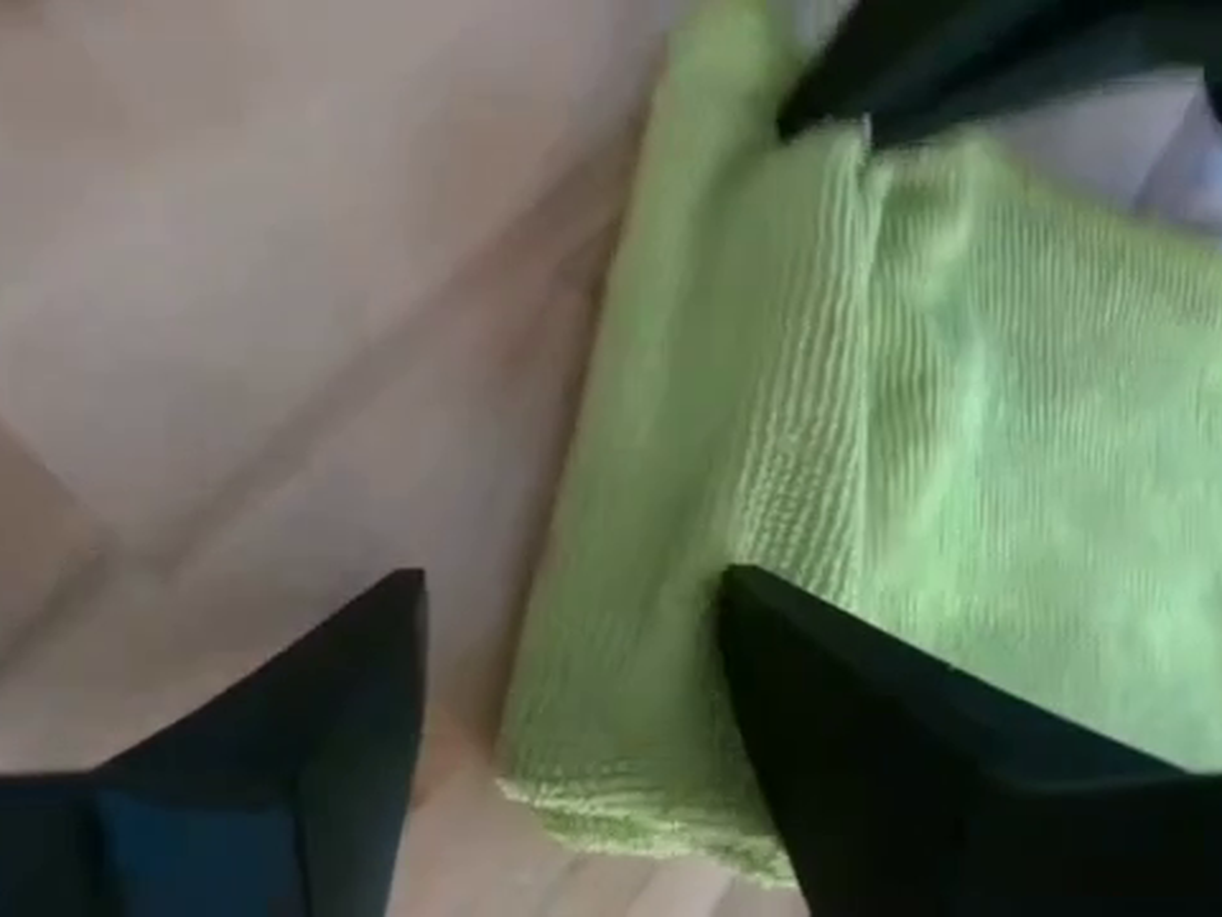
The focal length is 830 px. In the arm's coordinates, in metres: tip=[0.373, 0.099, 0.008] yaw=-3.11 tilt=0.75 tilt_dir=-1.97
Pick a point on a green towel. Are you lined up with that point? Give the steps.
Green towel: at (945, 406)
Going straight down, the gripper lands at: (572, 606)
Gap right in the image ~ 0.065 m
Gap up in the image ~ 0.036 m
Image right, in the arm's axes = (cos(yaw), sin(yaw)) = (cos(-3.11), sin(-3.11)) = (-1.000, -0.032)
Image up, in the arm's axes = (-sin(yaw), cos(yaw)) = (0.032, -1.000)
Move = gap right * image right + gap up * image up = 0.065 * (-1.000, -0.032) + 0.036 * (0.032, -1.000) = (-0.064, -0.038) m
New position = tip + move = (0.373, 0.099) + (-0.064, -0.038) = (0.309, 0.061) m
Distance to move = sqrt((-0.064)**2 + (-0.038)**2) = 0.074 m
Lined up (within 0.02 m)? 0.074 >= 0.02, so no
